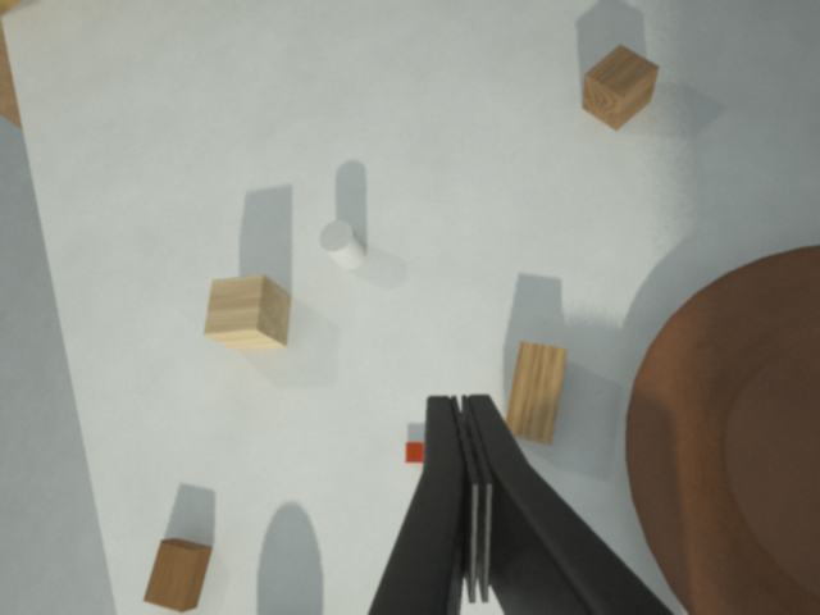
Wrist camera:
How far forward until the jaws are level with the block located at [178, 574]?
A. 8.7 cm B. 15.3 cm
B. 15.3 cm
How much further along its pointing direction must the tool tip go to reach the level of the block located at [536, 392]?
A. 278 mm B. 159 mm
B. 159 mm
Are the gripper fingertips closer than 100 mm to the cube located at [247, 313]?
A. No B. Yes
A. No
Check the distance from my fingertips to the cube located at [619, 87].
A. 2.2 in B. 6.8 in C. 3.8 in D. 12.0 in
D. 12.0 in
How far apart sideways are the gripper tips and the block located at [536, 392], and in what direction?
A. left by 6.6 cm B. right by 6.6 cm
B. right by 6.6 cm
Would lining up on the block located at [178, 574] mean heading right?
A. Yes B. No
B. No
